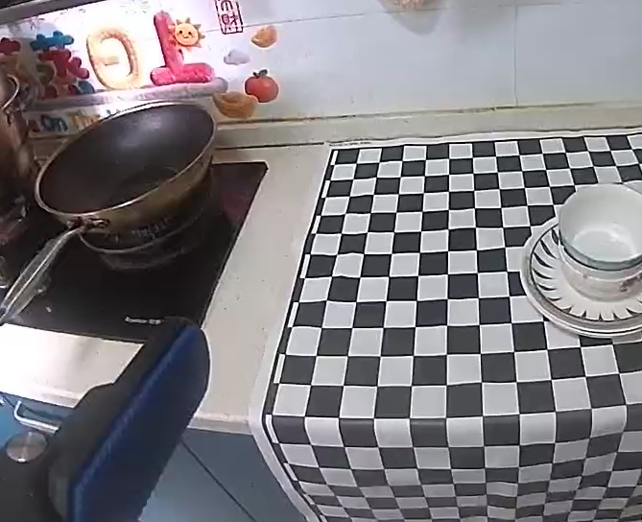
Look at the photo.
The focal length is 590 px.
the black-and-white checked cloth at (435, 363) vs the spot at pixel (35, 411) farther - The spot at pixel (35, 411).
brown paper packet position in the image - Not in this picture.
farther from camera (the stove at (88, 256) vs the spot at pixel (582, 389)) - The stove at (88, 256).
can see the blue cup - N.
dark wok pixel - (128, 171)
the spot at pixel (202, 6) distance to camera - 0.940 m.
the spot at pixel (284, 171) distance to camera - 1.029 m.
